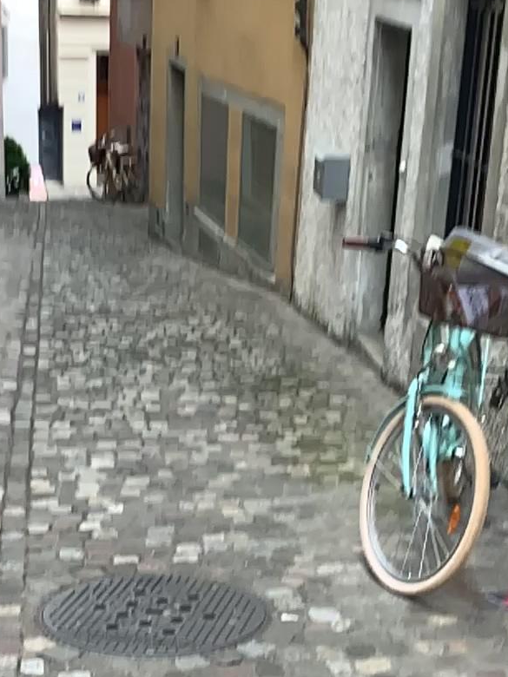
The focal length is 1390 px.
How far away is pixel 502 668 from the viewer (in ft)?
12.3

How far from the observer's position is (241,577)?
173 inches

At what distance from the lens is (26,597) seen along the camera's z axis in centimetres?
417

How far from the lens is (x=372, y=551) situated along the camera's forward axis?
14.5 feet

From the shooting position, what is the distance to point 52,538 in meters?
4.65
